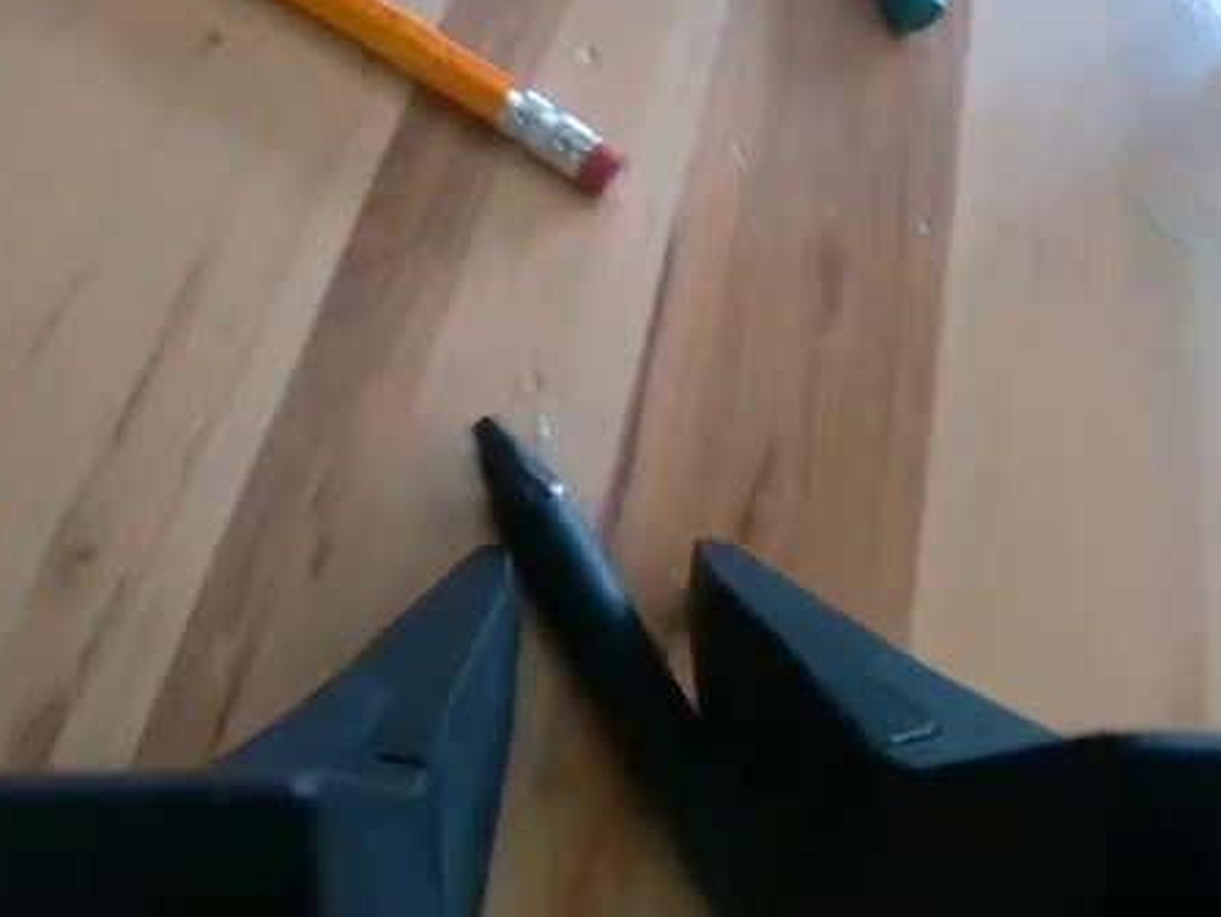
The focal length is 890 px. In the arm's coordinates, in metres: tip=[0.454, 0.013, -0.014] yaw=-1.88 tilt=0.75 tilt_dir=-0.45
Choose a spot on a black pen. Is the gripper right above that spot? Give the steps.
Black pen: pixel (548, 548)
Spot straight below the gripper: (594, 578)
Gap right in the image ≈ -0.009 m
Gap up in the image ≈ -0.001 m
Image right, in the arm's axes = (cos(yaw), sin(yaw)) = (cos(-1.88), sin(-1.88)) = (-0.304, -0.953)
Image up, in the arm's axes = (-sin(yaw), cos(yaw)) = (0.953, -0.304)
Move = gap right · image right + gap up · image up = -0.009 · (-0.304, -0.953) + (-0.001) · (0.953, -0.304) = (0.002, 0.009) m
Target = tip + move = (0.454, 0.013) + (0.002, 0.009) = (0.456, 0.022) m
Distance to move = √(0.002² + 0.009²) = 0.009 m
Lined up (within 0.02 m)? 0.009 < 0.02, so yes
